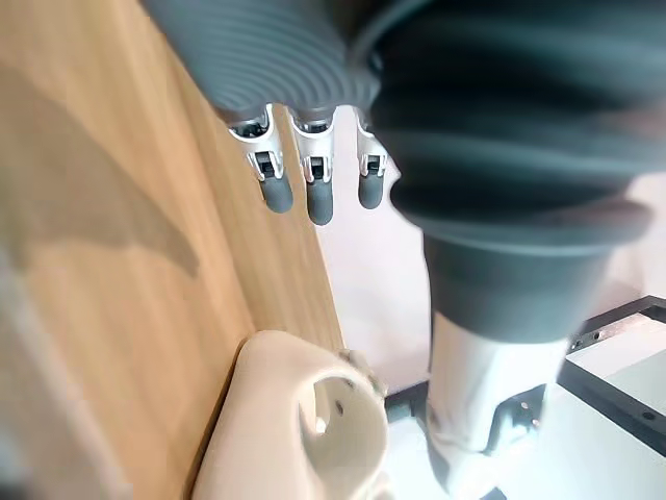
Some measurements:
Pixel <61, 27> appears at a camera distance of 6.8cm.
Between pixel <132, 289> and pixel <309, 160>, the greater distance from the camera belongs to pixel <309, 160>.
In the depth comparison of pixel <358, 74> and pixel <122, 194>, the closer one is pixel <358, 74>.
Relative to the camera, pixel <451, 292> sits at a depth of 5.8cm.
